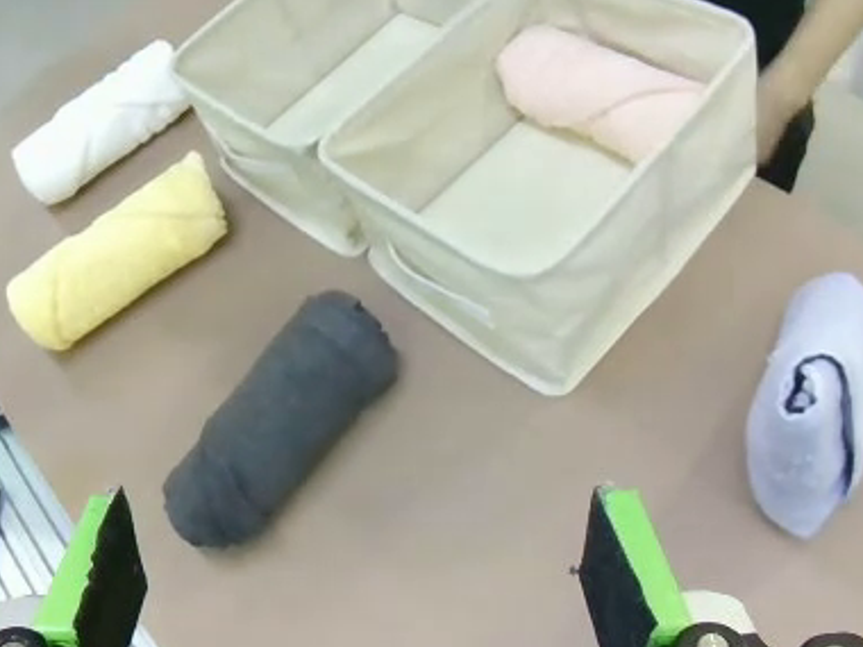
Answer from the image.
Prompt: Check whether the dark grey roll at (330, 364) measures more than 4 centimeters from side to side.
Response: yes

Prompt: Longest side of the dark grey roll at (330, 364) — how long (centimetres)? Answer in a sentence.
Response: In the real world, the longest dimension of the dark grey roll at (330, 364) is about 20.7 centimeters.

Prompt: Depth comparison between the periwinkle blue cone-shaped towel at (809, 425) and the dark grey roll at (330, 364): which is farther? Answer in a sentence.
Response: From the camera's viewpoint, the farther of the periwinkle blue cone-shaped towel at (809, 425) and the dark grey roll at (330, 364) is the dark grey roll.

